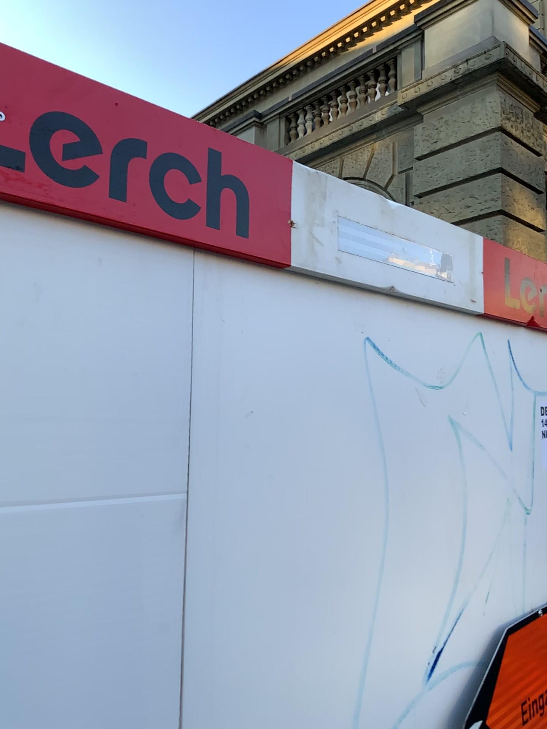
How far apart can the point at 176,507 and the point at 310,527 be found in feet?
0.73

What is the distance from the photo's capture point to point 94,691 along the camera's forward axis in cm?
61

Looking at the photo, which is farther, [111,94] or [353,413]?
[353,413]

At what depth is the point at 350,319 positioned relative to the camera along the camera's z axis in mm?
920

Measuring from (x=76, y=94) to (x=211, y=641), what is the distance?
62cm

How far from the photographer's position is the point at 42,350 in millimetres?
603

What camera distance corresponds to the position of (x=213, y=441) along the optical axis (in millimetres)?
733

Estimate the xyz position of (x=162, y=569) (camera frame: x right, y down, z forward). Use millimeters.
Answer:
(-122, 236, 671)

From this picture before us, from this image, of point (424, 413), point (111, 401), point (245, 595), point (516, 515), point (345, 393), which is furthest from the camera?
point (516, 515)

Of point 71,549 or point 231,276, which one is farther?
point 231,276

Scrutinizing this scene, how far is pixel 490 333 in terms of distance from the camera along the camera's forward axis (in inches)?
47.3

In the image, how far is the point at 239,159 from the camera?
76 centimetres

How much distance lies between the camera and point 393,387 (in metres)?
0.97

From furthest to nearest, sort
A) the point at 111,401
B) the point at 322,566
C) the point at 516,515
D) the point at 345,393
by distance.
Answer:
the point at 516,515
the point at 345,393
the point at 322,566
the point at 111,401

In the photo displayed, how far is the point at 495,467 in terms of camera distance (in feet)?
3.92

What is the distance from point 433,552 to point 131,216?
2.41 feet

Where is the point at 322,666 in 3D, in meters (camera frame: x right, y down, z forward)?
(0.07, 0.43, 0.83)

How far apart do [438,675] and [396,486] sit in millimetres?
334

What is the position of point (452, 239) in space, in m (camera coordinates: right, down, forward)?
(0.33, -0.21, 1.09)

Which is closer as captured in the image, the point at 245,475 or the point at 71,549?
the point at 71,549

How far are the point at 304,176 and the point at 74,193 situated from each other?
35 cm

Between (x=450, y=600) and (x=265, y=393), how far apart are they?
1.77 ft

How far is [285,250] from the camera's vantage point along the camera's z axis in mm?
810
